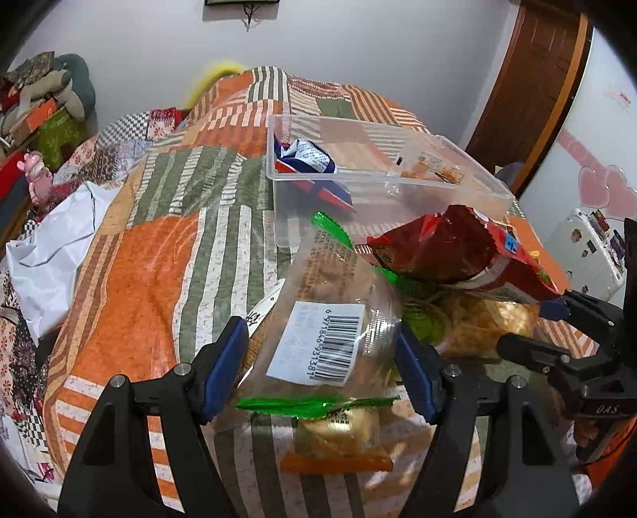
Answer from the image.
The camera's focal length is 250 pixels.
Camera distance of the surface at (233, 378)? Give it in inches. 3.3 in
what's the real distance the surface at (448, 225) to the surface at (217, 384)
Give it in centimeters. 10.2 cm
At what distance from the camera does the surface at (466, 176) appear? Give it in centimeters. 26.4 cm
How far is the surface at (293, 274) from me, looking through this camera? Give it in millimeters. 113 mm
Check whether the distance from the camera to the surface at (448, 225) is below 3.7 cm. no
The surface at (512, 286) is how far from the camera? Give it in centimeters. 8.7 cm
